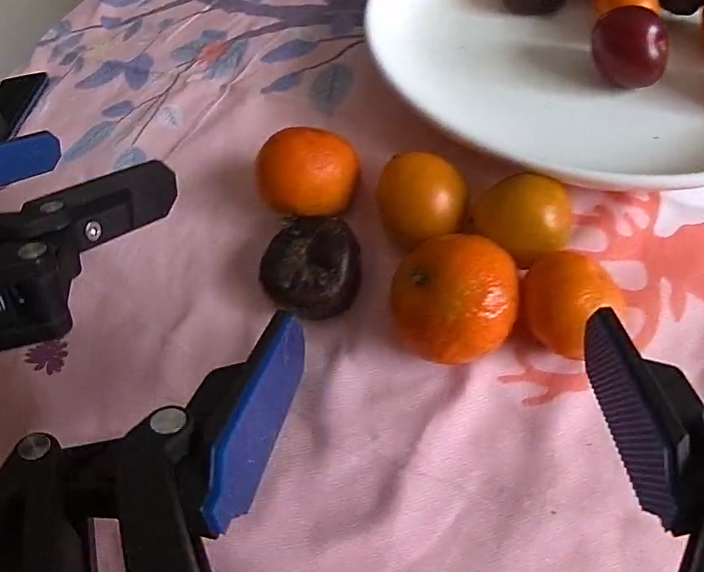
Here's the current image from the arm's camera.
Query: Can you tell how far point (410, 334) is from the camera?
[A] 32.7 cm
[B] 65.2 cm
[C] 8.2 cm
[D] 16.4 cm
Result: D
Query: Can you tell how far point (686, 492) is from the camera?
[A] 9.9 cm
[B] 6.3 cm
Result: B
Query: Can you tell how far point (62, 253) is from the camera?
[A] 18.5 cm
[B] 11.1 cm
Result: B
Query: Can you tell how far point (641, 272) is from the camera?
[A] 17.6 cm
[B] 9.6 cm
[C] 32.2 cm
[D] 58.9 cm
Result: A
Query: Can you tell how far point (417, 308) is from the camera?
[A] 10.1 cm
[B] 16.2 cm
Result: B
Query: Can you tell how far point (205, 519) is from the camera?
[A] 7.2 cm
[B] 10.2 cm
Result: A
